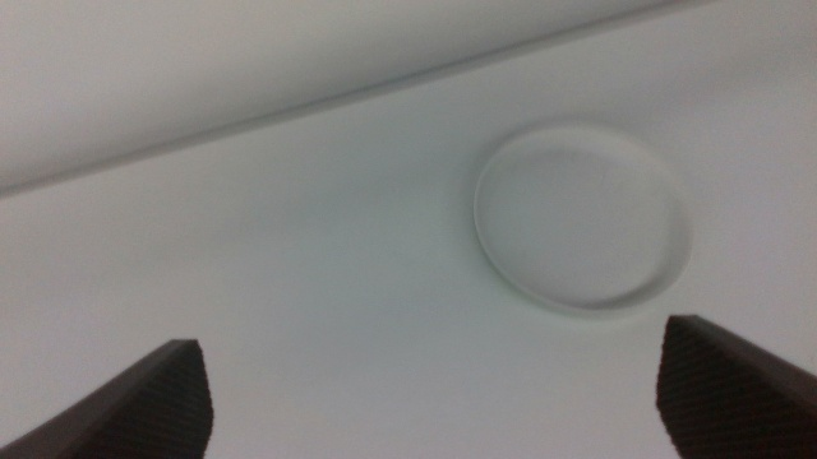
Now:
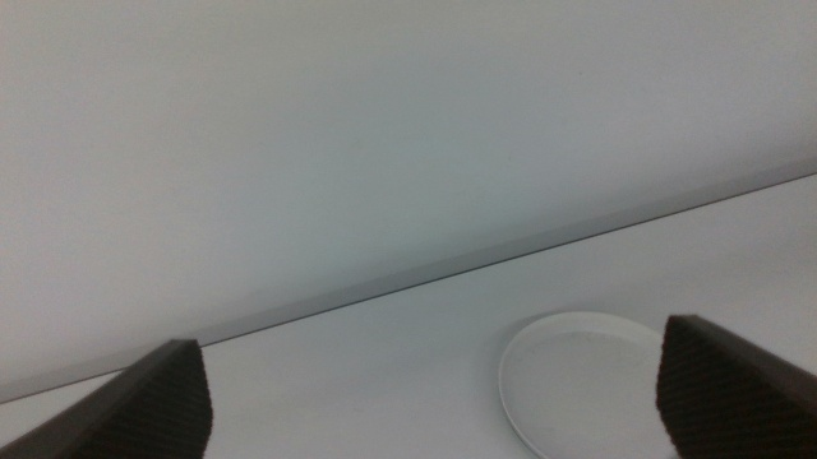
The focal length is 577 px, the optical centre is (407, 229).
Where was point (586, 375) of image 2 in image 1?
[565, 197]
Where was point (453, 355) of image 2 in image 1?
[426, 174]
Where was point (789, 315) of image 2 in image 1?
[788, 135]
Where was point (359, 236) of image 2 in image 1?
[321, 35]
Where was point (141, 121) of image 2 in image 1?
out of view
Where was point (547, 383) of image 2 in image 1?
[523, 205]
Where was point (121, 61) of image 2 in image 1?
out of view
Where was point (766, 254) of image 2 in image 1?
[775, 65]
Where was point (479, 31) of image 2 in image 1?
out of view
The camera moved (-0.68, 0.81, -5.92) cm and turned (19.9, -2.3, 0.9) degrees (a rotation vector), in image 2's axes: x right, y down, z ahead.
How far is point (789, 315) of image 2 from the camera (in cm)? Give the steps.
Match in image 1: (788, 135)
Lens distortion: small
Corrected for the turn = (788, 135) rotated by (-19.9, 2.3, -0.9) degrees = (823, 331)
Parallax in x = 823 - 789 = 34 px
Pixels from centre = 823 - 407 = 416 px
Depth = (focal length · move right - pixels from centre · move ahead) / parallax = (577 · (-0.68) - 416 · (-5.92)) / 34 = (-392.36 - (-2462.72)) / 34 = 2070.36 / 34 = 60.9 cm
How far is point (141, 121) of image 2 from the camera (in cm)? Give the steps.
Match in image 1: out of view, so can't triangulate
Depth ≈ 49.2 cm
